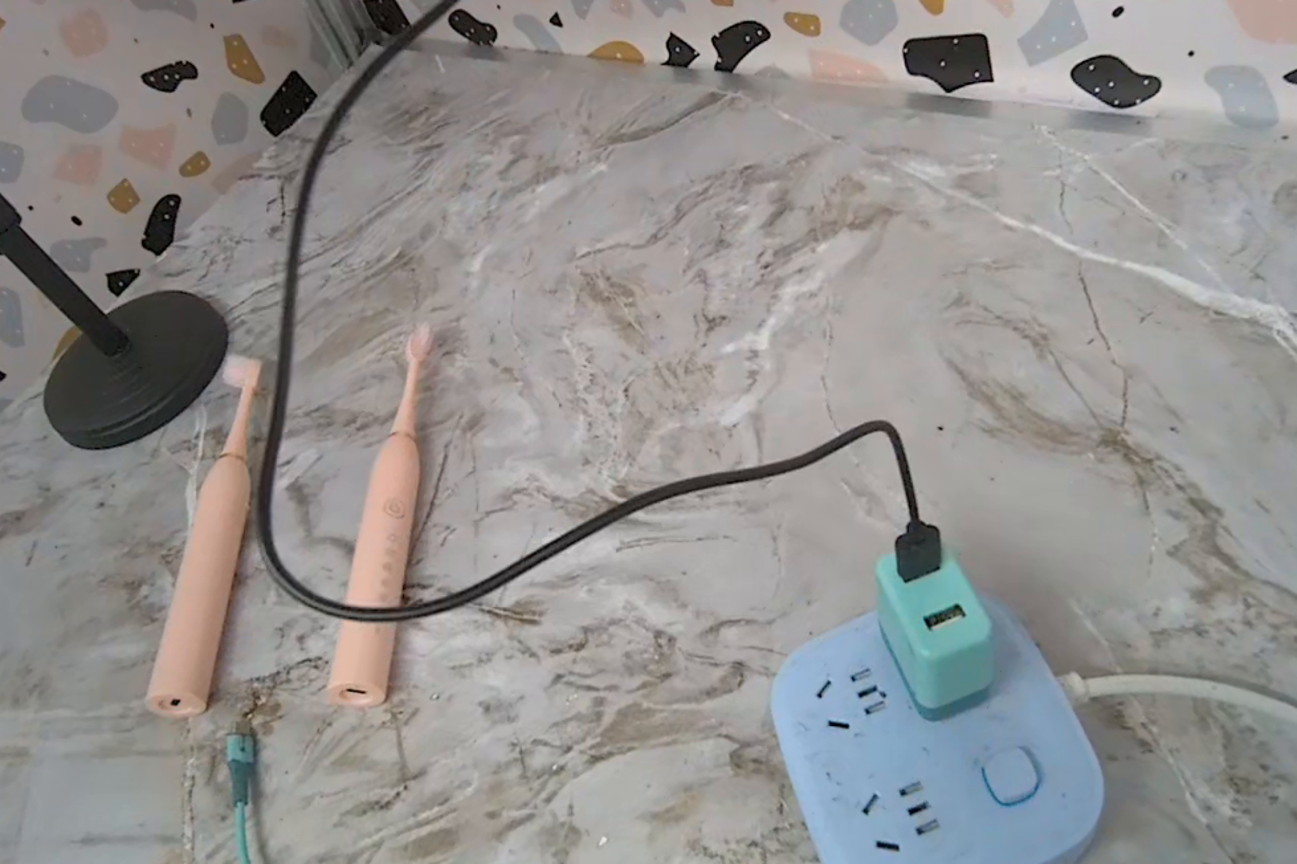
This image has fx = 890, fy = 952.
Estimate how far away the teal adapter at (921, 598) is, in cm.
28.7
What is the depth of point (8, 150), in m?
0.608
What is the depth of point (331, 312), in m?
0.560
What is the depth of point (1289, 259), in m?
0.424
